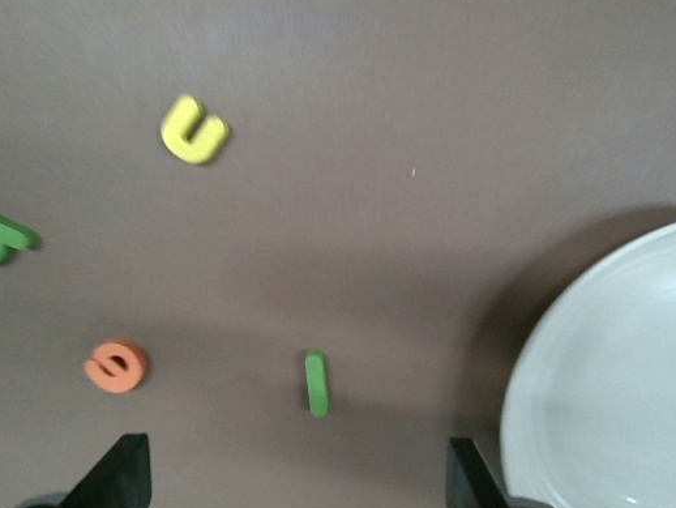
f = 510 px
Query: If I'm looking through this camera, how far away is the beige plate at <647, 380>? (in cm)
Result: About 24.6 centimeters
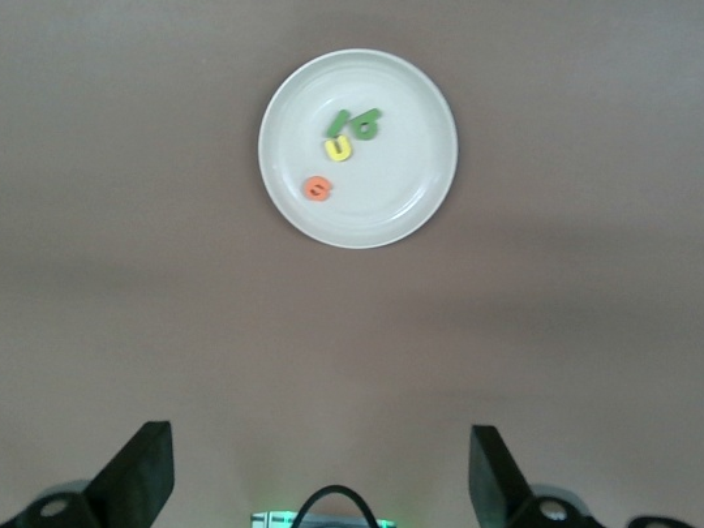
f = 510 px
Query: If I'm looking through this camera, how far away is the beige plate at <402, 192>? (in cm)
Result: About 53.6 centimeters
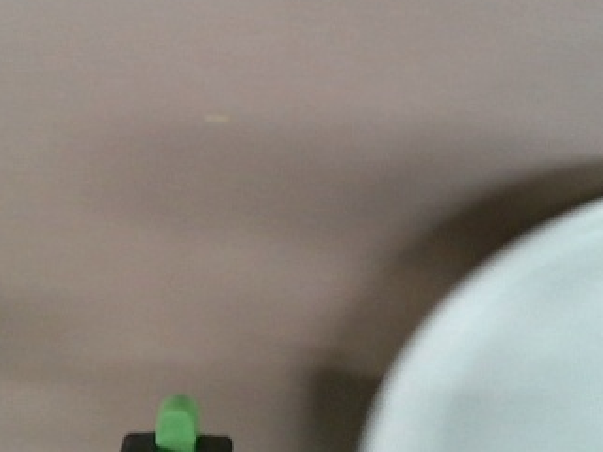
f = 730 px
Query: If I'm looking through this camera, how far away is the beige plate at <602, 403>? (in cm)
Result: About 24.6 centimeters
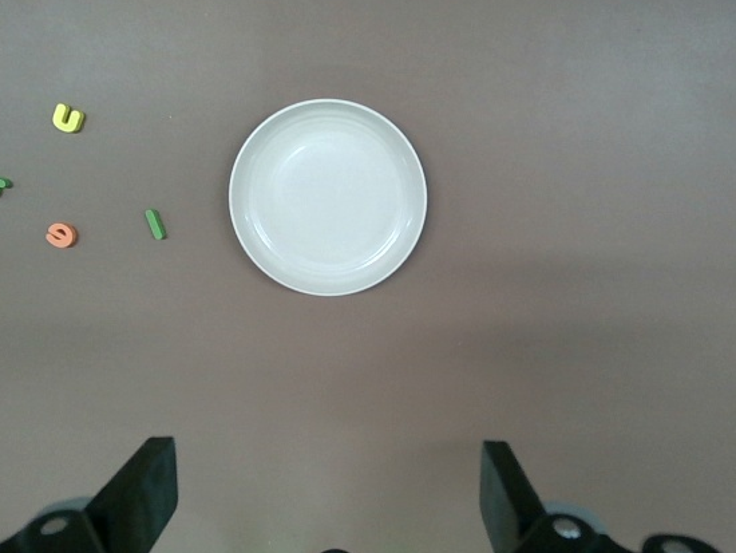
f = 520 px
Query: If I'm looking through this camera, how far away is the surface at <482, 118>? (in cm)
Result: About 53.0 centimeters
